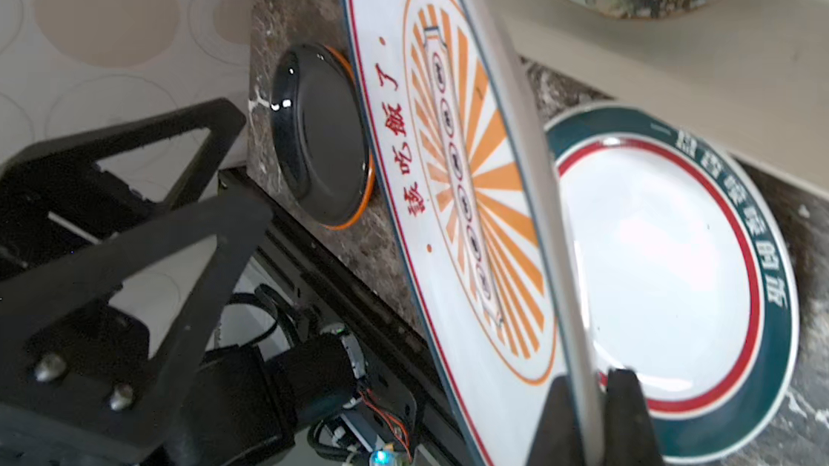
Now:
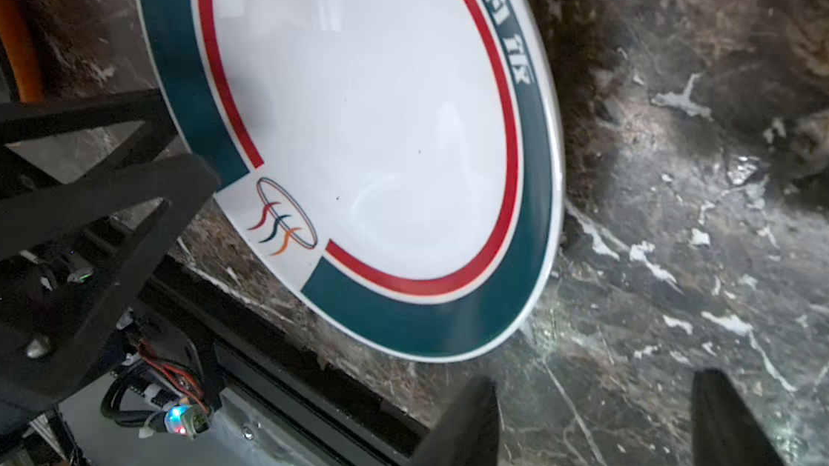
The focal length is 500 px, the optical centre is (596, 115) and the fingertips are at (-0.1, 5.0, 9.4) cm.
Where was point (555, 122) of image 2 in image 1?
[794, 330]
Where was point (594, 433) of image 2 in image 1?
out of view
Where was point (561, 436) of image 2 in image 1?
out of view
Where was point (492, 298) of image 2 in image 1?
[708, 426]
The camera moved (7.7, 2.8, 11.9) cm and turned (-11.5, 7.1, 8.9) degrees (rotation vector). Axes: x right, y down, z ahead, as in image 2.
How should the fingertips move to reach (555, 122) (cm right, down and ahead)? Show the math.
In image 1: (794, 330)
Lens distortion: small
With the camera's turn undone = (794, 330) rotated by (11.5, -7.1, -8.9) degrees = (737, 188)
Disparity in x = 737 - 555 = 182 px
Pixels from centre = 737 - 596 = 141 px
Depth = (focal length × move right - pixels from centre × move ahead) / disparity = (500 × 7.7 - 141 × 11.9) / 182 = (3850 - 1677.9) / 182 = 2172.1 / 182 = 11.9 cm
Right of the camera = (x - centre x) × depth / focal length = (555 - 596) × 11.9 / 500 = -1.0 cm
Down from the camera = (y - centre y) × depth / focal length = (122 - 115) × 11.9 / 500 = 0.2 cm
From the fingertips = (right, down, depth) - fingertips = (-1.0, 0.2, 11.9) - (-0.1, 5.0, 9.4) = (-0.9, -4.8, 2.5) cm
Is that point where the fingertips would close? no
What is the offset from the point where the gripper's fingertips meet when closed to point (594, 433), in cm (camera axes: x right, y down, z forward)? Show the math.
In image 1: out of view, so can't triangulate
Depth by eye ≈ 18.1 cm
Right of the camera ≈ -0.1 cm
Down from the camera ≈ 10.8 cm
From the fingertips = (right, down, depth) - fingertips = (-0.1, 10.8, 18.1) - (-0.1, 5.0, 9.4) = (0.0, 5.8, 8.7) cm
Is that point where the fingertips would close? no
